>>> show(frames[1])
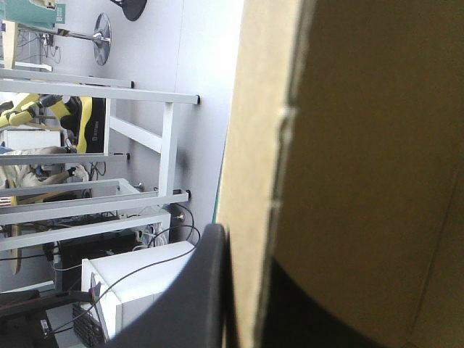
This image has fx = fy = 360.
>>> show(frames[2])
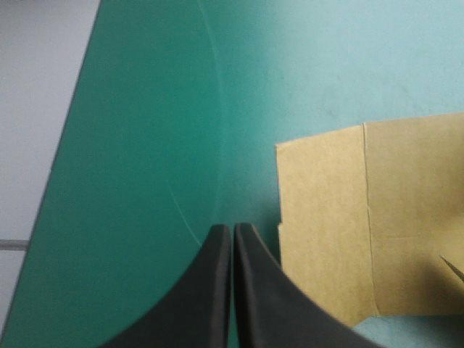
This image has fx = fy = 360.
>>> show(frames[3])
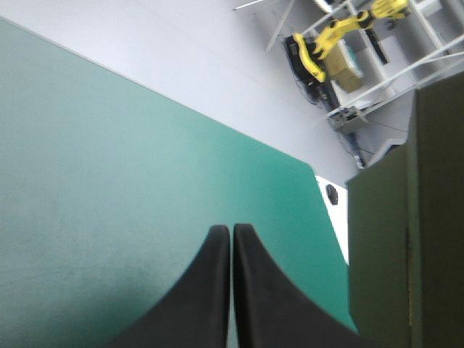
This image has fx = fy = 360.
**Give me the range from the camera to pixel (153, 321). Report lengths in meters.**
0.07 metres

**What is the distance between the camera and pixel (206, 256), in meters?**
0.10 metres

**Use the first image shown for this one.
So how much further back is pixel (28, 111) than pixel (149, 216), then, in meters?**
0.62 metres

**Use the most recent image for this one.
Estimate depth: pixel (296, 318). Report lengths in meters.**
0.07 metres

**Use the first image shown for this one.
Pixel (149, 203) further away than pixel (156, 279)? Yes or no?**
yes

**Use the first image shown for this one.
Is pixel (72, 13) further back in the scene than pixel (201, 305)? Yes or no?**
yes

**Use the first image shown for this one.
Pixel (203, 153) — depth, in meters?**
1.82 metres

